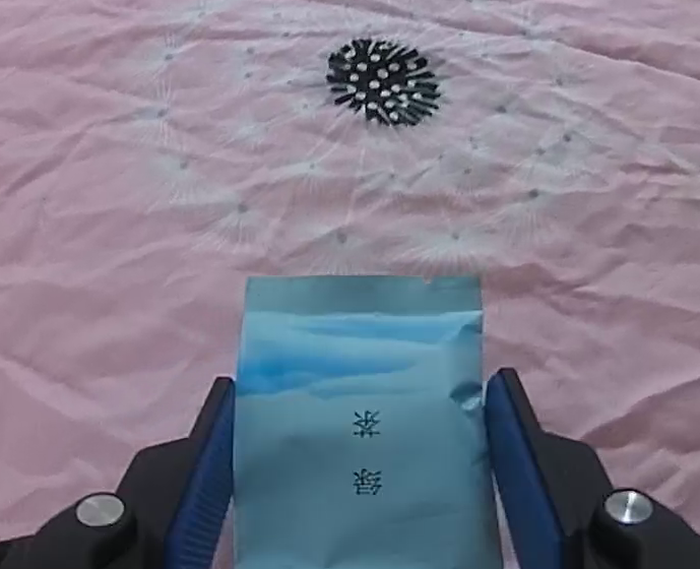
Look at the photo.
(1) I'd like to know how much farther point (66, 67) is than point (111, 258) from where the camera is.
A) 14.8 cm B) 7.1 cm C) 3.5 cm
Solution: C
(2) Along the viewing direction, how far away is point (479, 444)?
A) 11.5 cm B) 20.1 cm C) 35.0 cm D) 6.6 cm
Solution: A
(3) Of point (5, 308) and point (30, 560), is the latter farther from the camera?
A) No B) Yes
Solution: A
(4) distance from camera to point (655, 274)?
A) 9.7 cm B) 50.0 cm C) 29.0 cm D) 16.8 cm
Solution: D
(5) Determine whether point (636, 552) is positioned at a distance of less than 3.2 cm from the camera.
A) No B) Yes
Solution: A
